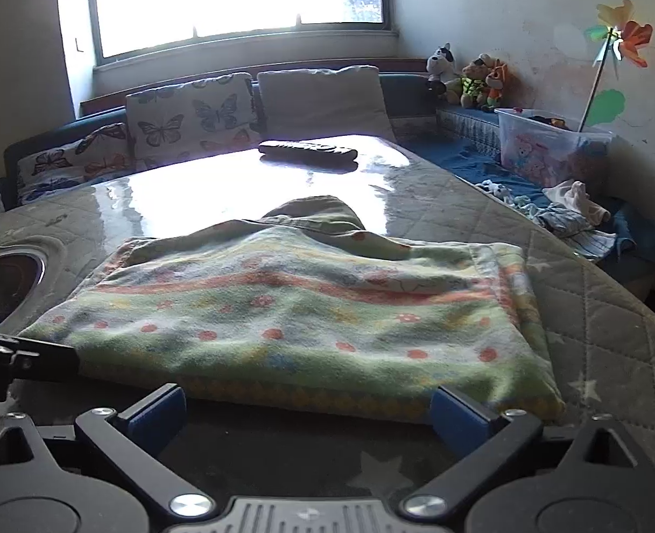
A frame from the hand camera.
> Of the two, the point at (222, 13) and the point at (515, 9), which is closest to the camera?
The point at (515, 9).
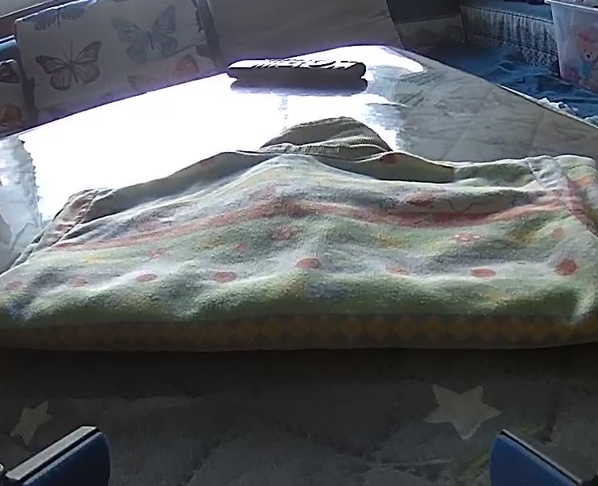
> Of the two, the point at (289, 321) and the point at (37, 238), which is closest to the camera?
The point at (289, 321).
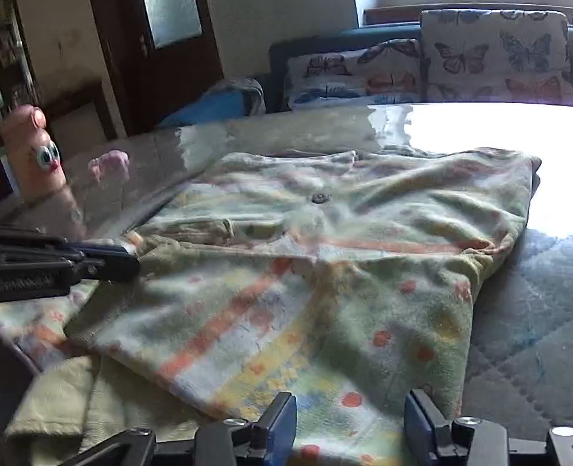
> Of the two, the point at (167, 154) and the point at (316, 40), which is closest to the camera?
The point at (167, 154).
